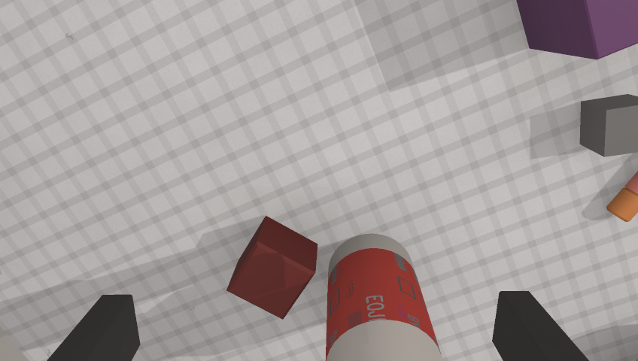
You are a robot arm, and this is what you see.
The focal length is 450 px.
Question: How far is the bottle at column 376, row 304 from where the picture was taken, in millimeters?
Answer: About 167 mm

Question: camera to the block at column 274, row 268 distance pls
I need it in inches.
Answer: About 7.7 in

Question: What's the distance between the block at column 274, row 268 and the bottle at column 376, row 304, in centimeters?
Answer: About 5.1 cm

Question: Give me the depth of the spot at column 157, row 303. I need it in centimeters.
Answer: About 24.0 cm

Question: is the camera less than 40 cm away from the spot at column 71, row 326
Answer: Yes

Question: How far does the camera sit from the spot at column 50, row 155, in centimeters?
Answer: About 21.3 cm

